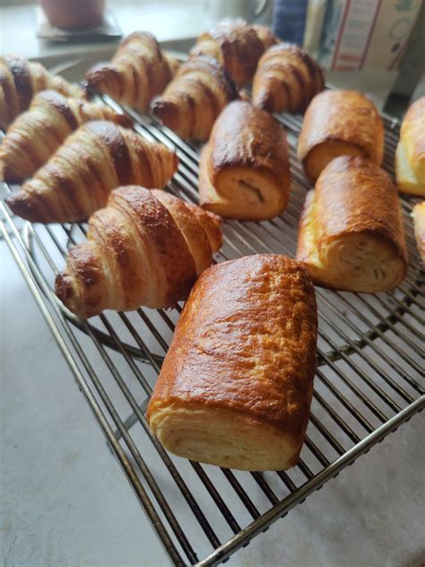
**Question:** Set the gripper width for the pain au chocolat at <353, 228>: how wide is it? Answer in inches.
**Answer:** Approximately 2.5 inches

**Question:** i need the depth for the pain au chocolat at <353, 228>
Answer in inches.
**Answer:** Approximately 15.1 inches

